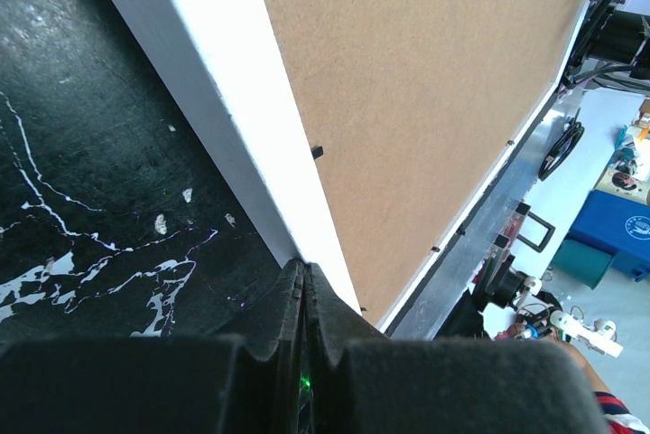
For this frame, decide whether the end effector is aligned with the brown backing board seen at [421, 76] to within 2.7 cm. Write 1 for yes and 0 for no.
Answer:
0
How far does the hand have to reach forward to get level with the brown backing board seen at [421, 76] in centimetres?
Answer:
That'd be 6.8 cm.
